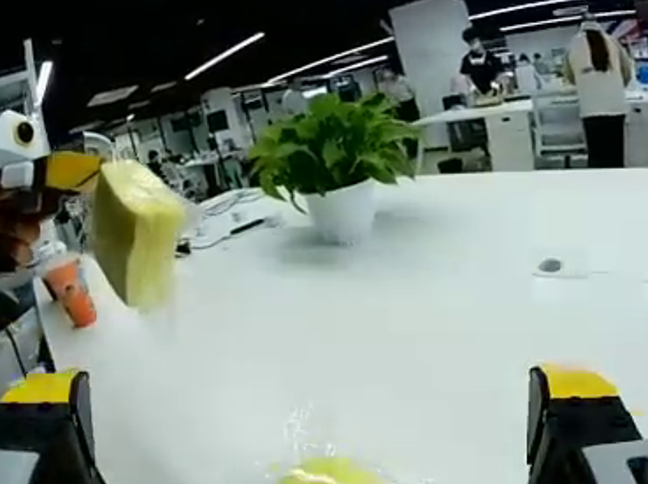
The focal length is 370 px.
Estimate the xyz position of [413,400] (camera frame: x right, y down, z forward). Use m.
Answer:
(0.092, 0.164, 0.347)

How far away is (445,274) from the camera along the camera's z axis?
0.57 meters

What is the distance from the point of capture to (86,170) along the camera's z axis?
234mm

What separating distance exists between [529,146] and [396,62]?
11.061 ft

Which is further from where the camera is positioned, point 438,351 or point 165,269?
point 438,351

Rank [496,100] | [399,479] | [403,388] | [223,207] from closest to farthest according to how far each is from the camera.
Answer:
[399,479]
[403,388]
[223,207]
[496,100]

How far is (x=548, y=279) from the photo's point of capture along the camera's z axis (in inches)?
18.21

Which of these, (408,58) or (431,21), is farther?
(408,58)

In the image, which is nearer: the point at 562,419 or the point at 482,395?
the point at 562,419

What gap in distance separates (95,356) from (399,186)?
968 mm

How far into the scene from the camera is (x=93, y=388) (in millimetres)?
464

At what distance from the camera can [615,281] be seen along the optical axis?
396 millimetres

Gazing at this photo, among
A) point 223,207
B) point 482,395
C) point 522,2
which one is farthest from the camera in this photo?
point 522,2

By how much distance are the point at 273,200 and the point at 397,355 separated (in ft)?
3.58

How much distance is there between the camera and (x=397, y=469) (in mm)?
273

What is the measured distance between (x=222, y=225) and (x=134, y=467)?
3.213 ft

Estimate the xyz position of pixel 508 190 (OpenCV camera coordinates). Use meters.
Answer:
(0.473, -0.125, 0.857)

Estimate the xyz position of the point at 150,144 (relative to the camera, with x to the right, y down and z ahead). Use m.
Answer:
(-2.882, -1.584, 5.499)

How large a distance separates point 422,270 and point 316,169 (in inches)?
11.56

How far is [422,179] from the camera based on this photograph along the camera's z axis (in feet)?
3.84

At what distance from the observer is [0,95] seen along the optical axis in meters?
1.41

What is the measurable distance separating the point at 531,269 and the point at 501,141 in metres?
2.62

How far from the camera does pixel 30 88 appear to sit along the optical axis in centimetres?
145.2
